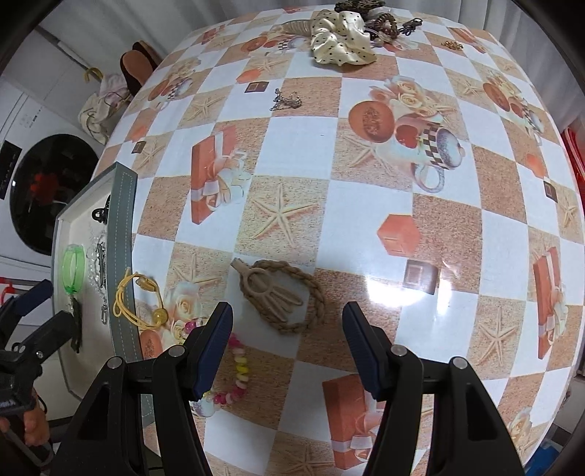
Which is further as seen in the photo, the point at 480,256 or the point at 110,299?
the point at 110,299

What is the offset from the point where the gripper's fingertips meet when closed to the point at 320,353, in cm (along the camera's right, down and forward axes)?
(2.2, 3.4, 1.1)

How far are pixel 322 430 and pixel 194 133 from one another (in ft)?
1.001

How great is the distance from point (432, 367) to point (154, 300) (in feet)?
0.711

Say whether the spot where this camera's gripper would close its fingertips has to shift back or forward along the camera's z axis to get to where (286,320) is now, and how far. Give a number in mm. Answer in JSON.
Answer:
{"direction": "forward", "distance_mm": 21}

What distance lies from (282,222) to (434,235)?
4.43 inches

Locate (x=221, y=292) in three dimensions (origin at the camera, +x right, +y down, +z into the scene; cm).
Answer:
(-5.0, 3.3, 16.7)

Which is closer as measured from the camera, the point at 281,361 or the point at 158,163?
the point at 281,361

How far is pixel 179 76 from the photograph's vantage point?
260 mm

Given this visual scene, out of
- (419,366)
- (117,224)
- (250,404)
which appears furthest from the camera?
(117,224)

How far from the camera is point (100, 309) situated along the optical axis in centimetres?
19.7

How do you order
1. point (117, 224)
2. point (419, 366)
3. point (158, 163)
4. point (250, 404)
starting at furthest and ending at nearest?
1. point (158, 163)
2. point (117, 224)
3. point (250, 404)
4. point (419, 366)

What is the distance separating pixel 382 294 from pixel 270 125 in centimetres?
17.2

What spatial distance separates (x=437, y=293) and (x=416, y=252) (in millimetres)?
32

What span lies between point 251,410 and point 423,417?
134mm

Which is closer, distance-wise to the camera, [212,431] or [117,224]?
[212,431]

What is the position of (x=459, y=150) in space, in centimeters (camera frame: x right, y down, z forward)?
(15.0, -8.6, 13.7)

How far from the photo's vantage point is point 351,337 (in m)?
0.098

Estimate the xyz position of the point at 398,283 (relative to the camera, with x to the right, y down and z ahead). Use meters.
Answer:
(0.075, 0.023, 0.136)

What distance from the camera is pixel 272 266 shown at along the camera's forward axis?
0.522 ft

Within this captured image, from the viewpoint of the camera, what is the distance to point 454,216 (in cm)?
13.2

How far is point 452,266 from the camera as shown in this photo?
0.127 m

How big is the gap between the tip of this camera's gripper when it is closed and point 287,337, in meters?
0.031

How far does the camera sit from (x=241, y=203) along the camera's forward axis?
0.582 ft

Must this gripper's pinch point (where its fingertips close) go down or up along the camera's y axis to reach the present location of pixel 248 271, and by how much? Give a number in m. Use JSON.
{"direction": "up", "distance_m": 0.021}

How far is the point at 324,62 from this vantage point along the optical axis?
18.0 cm

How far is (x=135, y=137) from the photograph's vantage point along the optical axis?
0.248 metres
